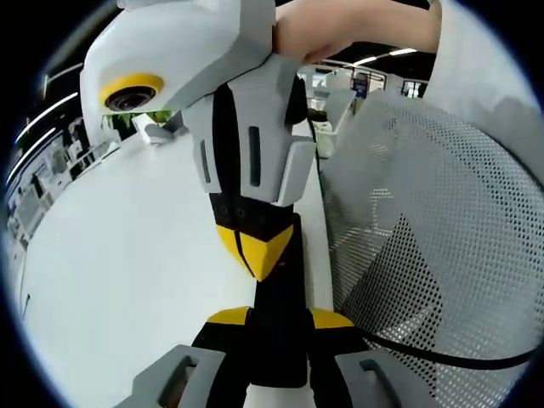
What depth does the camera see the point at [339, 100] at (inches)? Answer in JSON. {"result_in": 40.7}
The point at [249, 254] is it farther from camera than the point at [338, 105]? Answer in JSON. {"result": false}
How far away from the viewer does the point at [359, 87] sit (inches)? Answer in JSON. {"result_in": 161.7}
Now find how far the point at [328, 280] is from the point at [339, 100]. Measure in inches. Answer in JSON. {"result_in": 52.1}
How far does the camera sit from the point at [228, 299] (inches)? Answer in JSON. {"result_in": 5.2}
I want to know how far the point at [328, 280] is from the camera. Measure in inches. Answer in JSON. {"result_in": 5.7}
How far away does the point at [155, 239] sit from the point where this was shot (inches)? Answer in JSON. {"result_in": 6.9}
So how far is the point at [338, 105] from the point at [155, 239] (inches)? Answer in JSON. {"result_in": 51.6}
